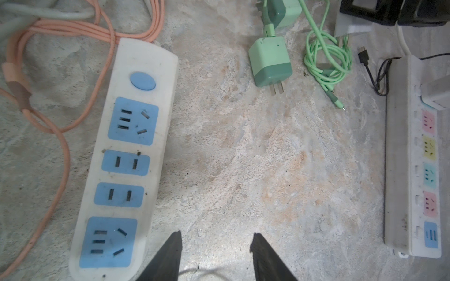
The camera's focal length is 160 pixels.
<question>Moving the white power strip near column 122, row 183 away from the photo's centre by pulling: which side is the puller on, left or right?</question>
<answer>left</answer>
<question>Someone says the white power strip is nearer to the camera than the plug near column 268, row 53. Are they right?</question>
<answer>yes</answer>
<question>Which side of the plug needs a block so the white power strip can't slide sideways into it, left or right, from the camera's view?</question>
<answer>left</answer>
<question>Which edge of the plug, right or left as the camera sees it, should a person grab to hold it at the end farthest from the gripper?</question>
<answer>right</answer>
<question>Rebuilding this photo as paper cutout layers, should the white power strip be placed behind the plug?</question>
<answer>no</answer>
